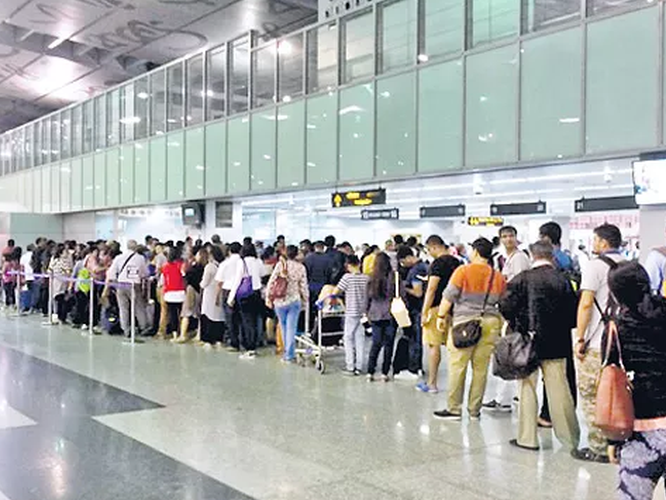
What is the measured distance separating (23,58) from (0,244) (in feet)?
42.0

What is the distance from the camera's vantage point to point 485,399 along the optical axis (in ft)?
25.7

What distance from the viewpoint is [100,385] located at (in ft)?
27.8

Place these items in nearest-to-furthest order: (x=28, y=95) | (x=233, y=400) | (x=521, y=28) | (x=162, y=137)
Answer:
(x=233, y=400)
(x=521, y=28)
(x=162, y=137)
(x=28, y=95)

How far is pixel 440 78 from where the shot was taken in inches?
517

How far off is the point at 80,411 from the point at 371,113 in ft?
30.1

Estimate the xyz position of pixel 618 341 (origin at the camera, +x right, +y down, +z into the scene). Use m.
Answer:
(1.21, 0.39, 3.04)

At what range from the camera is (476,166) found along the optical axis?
1229 centimetres

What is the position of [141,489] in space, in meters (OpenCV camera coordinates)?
(-1.23, 1.54, 4.80)

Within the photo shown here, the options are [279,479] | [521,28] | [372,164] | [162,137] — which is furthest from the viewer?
[162,137]

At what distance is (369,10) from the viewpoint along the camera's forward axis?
1502 cm

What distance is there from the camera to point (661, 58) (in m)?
9.64

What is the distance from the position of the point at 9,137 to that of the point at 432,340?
32.2 m

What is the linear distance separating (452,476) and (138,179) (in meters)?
19.7

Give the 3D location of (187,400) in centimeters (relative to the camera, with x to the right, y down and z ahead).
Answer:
(-148, 155, 762)

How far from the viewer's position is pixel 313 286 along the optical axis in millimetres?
10981

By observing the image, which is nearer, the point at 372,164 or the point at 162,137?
the point at 372,164

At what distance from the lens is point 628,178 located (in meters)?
16.9

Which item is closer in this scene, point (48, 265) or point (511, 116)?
point (511, 116)

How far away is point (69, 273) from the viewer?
50.3 feet

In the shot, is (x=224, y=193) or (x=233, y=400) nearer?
(x=233, y=400)

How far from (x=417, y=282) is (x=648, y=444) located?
6.10 metres

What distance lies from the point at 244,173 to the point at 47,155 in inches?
615
